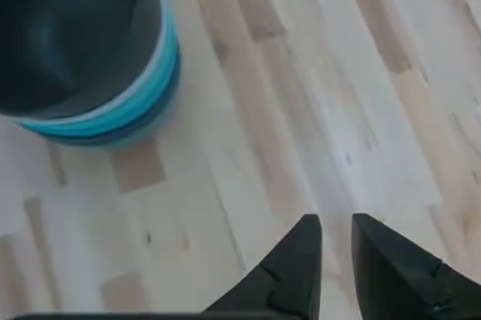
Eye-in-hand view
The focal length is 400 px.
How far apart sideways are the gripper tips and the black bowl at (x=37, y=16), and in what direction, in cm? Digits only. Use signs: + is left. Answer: 22.1
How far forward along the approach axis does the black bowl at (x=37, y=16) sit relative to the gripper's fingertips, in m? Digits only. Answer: 0.243
